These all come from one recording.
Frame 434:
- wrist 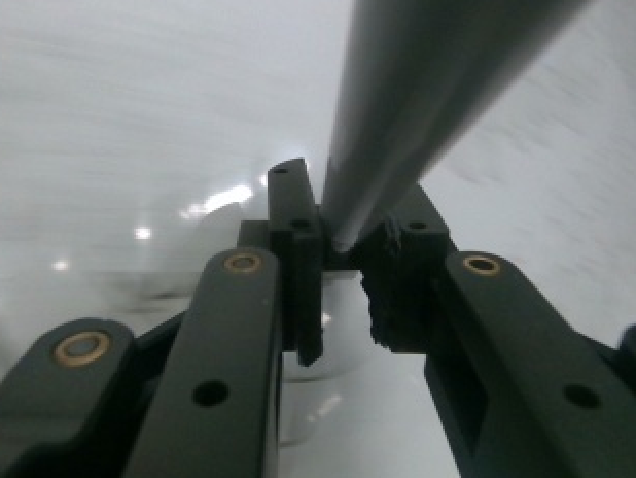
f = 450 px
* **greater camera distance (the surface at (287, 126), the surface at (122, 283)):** The surface at (287, 126)
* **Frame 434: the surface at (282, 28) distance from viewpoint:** 13cm
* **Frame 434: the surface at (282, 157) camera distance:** 12cm
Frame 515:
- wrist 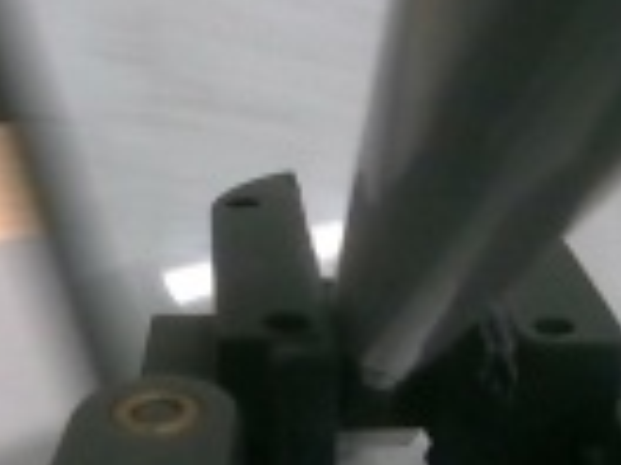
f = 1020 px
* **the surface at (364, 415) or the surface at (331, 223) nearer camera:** The surface at (364, 415)
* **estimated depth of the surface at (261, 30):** 13cm
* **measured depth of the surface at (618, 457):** 8cm
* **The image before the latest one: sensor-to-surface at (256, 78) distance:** 12cm
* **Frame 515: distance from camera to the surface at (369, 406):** 10cm
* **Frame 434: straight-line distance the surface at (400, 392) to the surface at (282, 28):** 11cm
